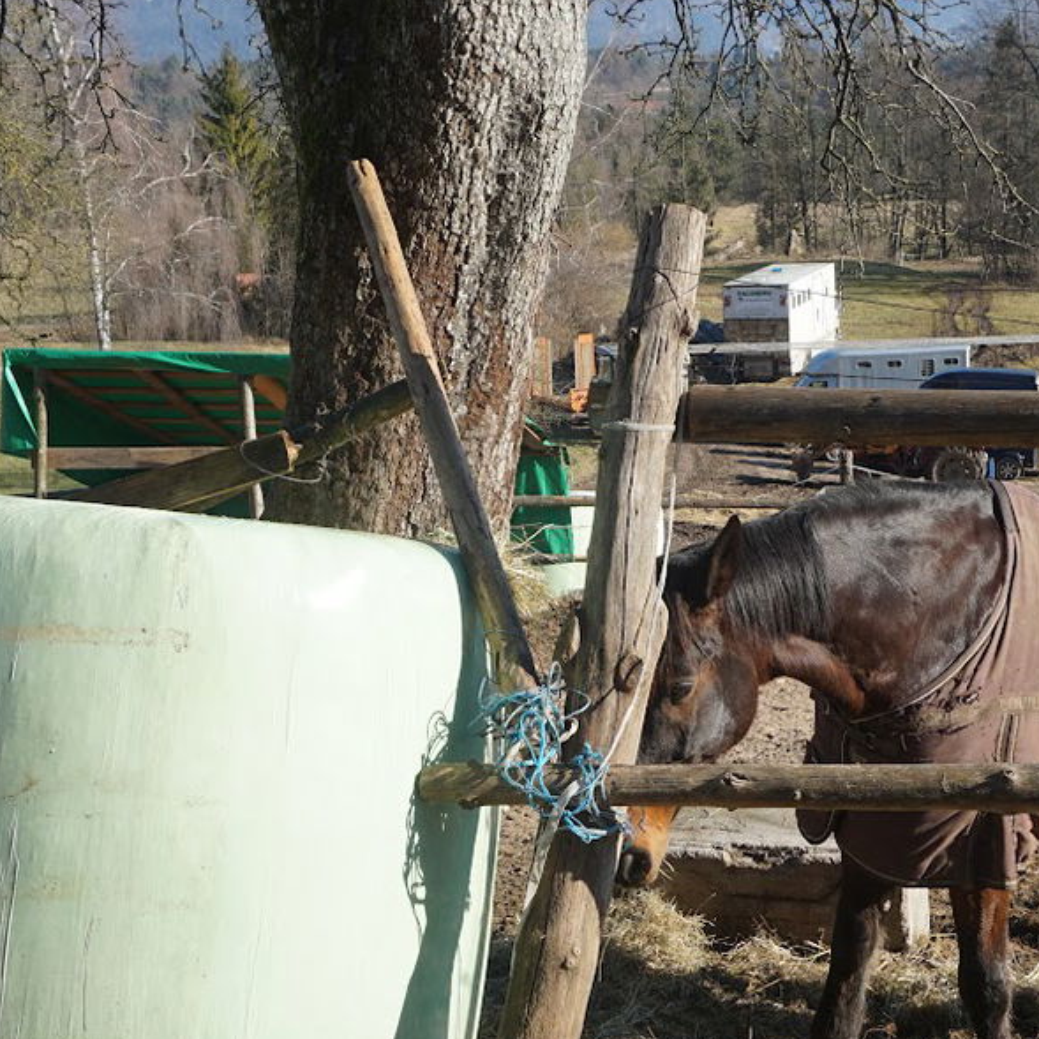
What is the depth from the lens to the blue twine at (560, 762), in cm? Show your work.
Edges: (520, 689), (590, 843)
Actual size across the view ≈ 32.2 cm
Size in pixels = √((590 − 520)² + (843 − 689)²) = 169 px
Focal length ≈ 1690 px
Depth = focal length × actual size ÷ size in pixels = 1690 × 32.2 ÷ 169 = 322.0 cm
